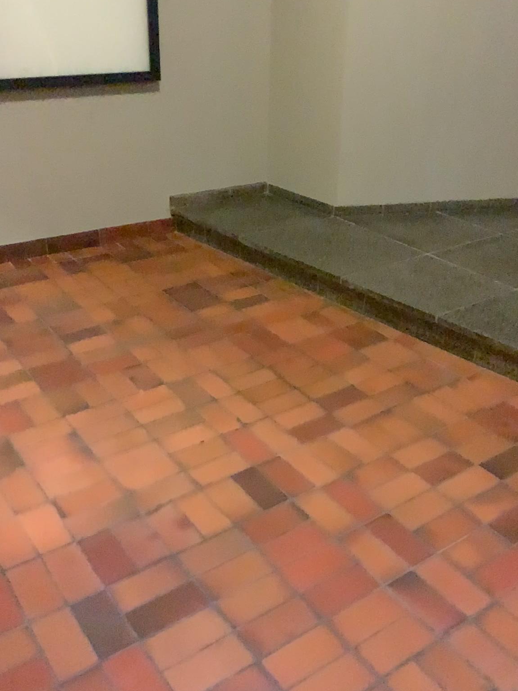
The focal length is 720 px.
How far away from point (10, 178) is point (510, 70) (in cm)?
281

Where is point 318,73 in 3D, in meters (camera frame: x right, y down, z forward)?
(0.33, -1.52, 3.98)

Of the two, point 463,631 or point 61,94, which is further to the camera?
point 61,94

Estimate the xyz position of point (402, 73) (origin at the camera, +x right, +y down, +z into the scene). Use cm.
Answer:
(79, -150, 390)

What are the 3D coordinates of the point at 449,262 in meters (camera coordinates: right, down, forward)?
(0.95, -0.41, 3.56)

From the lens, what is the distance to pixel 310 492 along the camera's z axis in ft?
7.35

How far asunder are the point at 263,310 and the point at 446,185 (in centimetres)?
163

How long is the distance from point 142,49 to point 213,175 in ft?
2.81

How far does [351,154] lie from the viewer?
13.3ft

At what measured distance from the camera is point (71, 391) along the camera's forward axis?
2729 mm

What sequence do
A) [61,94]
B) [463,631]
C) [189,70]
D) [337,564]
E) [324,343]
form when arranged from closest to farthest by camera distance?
1. [463,631]
2. [337,564]
3. [324,343]
4. [61,94]
5. [189,70]

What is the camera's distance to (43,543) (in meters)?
2.01

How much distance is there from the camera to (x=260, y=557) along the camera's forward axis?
199cm

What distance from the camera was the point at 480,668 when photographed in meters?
1.68

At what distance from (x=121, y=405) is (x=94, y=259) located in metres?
1.44

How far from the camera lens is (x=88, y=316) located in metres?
3.29

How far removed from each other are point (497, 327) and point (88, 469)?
68.0 inches

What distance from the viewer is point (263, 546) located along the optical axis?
6.65ft

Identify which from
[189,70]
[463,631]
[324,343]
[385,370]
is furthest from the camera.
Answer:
[189,70]

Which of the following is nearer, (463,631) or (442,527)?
(463,631)

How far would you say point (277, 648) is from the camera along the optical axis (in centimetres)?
172

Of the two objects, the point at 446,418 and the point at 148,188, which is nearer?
the point at 446,418

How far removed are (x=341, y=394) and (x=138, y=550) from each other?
1.05m
